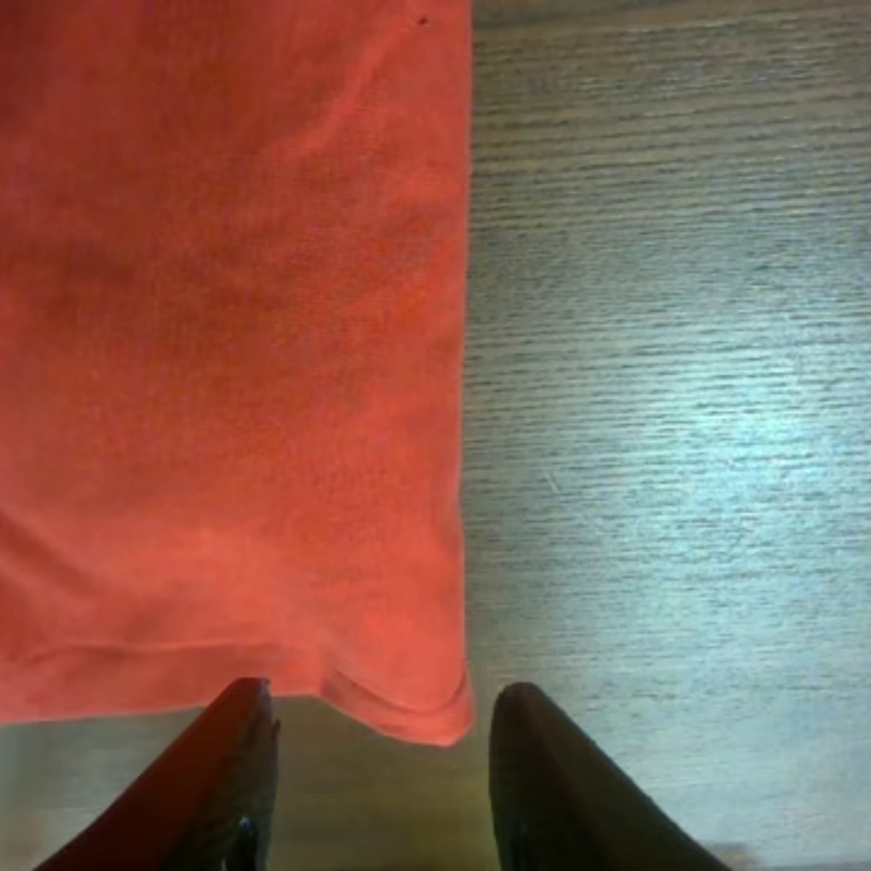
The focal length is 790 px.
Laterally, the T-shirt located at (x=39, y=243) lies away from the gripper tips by 6.8 cm left.
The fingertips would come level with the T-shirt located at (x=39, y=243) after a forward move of 8.4 cm.
